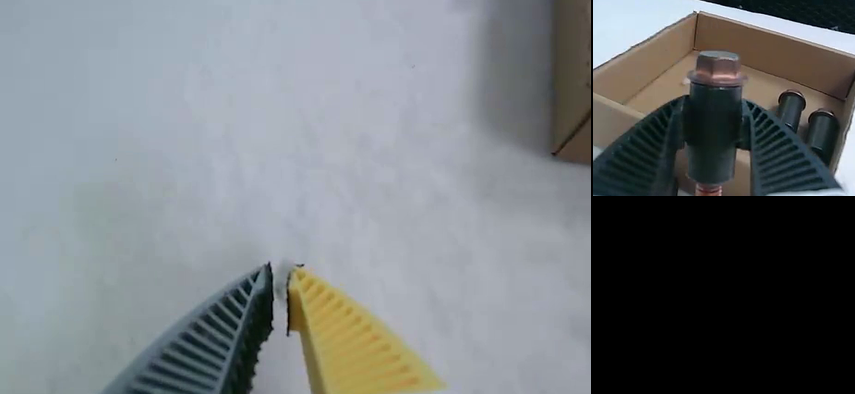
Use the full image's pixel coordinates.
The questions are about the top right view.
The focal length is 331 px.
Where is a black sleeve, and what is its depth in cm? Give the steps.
Location: (712, 151)
Endpoints: (684, 138), (738, 140)
Apparent size = sqrt((738 - 684)^2 + (140 - 138)^2) = 54 px
Physical size ≈ 2.0 cm
Depth = focal length * physical size / apparent size = 331 * 2.0 / 54 = 12.3 cm
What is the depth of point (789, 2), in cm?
72.2
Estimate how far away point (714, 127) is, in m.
0.12
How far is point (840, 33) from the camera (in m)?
0.40
